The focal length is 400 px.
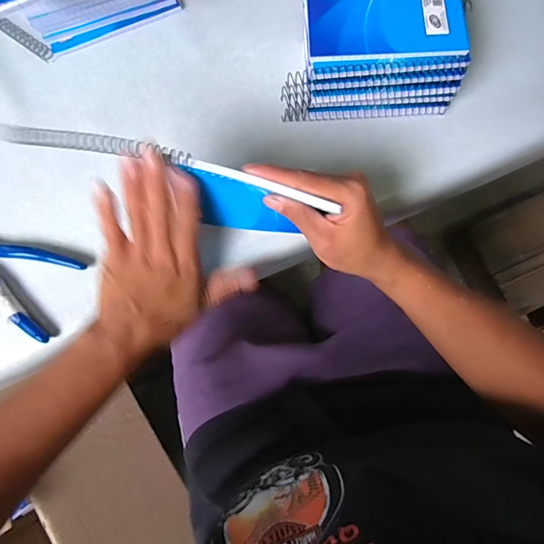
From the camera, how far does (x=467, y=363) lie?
322mm

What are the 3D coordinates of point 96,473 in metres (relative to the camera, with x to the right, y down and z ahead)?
(-0.201, 0.229, 0.493)

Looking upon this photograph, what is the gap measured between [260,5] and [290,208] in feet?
0.779

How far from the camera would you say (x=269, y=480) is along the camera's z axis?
0.921 ft

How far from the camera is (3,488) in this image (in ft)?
0.843

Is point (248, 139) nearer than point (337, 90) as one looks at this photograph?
No

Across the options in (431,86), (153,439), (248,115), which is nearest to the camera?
(431,86)

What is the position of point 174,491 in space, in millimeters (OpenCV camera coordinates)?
(-119, 268, 525)

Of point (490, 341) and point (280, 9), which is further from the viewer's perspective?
point (280, 9)

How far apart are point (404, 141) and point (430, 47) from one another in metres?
0.080

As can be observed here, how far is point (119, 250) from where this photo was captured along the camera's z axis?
0.307 metres

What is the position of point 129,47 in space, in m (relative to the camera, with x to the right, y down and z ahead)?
(-0.140, -0.222, 0.386)

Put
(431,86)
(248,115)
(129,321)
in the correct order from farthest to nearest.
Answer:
(248,115)
(431,86)
(129,321)

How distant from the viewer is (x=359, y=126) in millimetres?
359

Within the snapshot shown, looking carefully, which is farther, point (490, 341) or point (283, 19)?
point (283, 19)

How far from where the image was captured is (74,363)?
0.940 ft

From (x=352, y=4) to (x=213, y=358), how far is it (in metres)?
0.372

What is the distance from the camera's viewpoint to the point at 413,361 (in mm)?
453

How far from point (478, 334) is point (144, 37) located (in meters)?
0.407

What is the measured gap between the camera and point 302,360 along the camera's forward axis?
0.438 m

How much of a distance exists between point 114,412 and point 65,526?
12.1 centimetres

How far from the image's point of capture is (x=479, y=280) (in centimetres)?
107.1

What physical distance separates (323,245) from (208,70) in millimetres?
218
